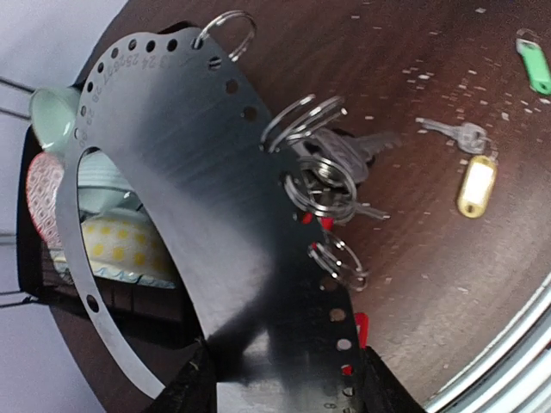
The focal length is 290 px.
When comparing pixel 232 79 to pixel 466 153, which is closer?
pixel 232 79

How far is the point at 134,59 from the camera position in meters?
0.081

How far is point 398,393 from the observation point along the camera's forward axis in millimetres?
62

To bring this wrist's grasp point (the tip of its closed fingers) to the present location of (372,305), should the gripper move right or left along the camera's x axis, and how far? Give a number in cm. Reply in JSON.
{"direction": "right", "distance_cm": 6.9}

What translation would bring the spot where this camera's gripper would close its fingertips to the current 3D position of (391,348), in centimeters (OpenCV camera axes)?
(8.5, 5.4, 11.2)

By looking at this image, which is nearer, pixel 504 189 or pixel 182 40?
pixel 182 40

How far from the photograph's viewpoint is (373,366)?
0.076 m

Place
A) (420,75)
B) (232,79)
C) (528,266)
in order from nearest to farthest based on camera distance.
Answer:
(232,79), (528,266), (420,75)

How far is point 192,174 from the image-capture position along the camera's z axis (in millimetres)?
79

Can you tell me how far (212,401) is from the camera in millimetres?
84

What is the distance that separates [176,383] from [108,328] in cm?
10.1

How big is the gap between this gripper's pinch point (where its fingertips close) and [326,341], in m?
0.029

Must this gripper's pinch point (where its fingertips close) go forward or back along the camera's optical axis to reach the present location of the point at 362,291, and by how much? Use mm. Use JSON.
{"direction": "forward", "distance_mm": 123}

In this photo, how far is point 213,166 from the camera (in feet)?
0.249

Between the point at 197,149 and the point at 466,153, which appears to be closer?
the point at 197,149

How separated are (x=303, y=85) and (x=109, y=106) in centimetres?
18.9

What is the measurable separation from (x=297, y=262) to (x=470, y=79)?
0.228 m

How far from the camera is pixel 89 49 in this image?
0.398 meters

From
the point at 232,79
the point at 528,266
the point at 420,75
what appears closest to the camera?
the point at 232,79

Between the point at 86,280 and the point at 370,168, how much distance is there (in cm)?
21.4

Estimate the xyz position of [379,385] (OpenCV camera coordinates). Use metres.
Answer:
(0.026, 0.047, 0.068)

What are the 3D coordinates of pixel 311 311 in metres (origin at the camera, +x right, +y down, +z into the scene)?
(0.007, 0.025, 0.073)

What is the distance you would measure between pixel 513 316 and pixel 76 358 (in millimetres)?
611

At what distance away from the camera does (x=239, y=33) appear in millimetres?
273

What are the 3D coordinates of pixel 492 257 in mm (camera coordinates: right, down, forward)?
(159, 32, 180)

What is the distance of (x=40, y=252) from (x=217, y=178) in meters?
0.509

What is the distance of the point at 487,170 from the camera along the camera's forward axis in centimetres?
18.1
